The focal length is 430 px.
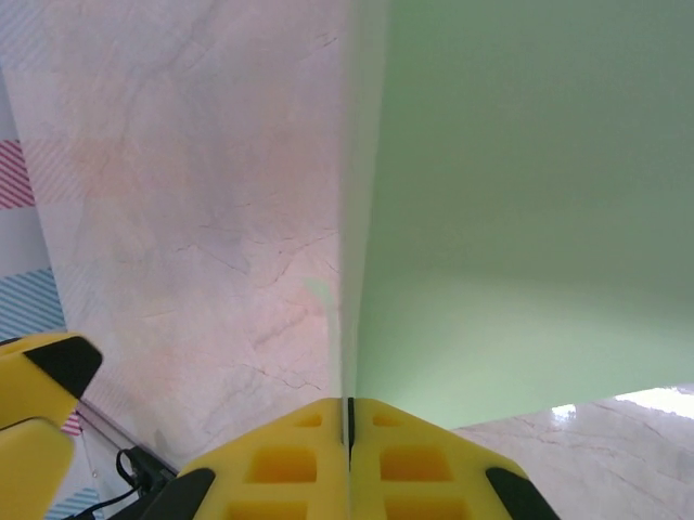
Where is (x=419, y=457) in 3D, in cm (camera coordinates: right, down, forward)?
(1.3, 3.2, 6.9)

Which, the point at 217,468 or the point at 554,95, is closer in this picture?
the point at 217,468

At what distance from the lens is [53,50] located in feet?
1.270

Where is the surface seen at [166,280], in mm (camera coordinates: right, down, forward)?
(-142, 15, 343)

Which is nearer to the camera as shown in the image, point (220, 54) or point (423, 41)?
point (423, 41)

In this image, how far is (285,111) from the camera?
21.4 cm

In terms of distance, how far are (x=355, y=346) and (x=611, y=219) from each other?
13.1 centimetres

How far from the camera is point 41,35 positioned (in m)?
0.396

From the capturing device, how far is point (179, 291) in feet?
1.094

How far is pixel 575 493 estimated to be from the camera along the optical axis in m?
0.161

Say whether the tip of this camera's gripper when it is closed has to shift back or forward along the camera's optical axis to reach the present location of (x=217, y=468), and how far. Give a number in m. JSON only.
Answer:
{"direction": "back", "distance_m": 0.030}

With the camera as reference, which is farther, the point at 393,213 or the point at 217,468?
the point at 393,213

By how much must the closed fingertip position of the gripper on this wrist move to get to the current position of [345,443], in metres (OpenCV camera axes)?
(-0.001, -0.005, -0.023)

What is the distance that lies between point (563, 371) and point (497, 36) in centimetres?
11.9

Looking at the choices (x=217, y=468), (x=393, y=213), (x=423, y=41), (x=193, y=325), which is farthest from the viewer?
(x=193, y=325)

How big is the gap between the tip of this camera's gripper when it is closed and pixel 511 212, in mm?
97

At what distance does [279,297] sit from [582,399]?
0.162 m

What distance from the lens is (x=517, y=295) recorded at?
156 millimetres

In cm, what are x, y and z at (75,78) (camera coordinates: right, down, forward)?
(-23.4, -16.1, 37.1)

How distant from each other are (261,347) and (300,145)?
134mm

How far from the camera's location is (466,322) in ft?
0.567

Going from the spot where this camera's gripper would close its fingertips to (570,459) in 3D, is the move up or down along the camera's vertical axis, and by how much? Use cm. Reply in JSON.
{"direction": "down", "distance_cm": 4.0}

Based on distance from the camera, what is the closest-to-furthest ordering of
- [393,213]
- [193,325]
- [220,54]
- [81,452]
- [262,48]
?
[393,213], [262,48], [220,54], [193,325], [81,452]

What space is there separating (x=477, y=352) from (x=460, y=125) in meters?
0.090

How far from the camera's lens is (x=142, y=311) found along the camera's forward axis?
1.277 ft

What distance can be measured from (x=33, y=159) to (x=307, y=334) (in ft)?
1.510

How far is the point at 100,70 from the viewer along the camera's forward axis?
336mm
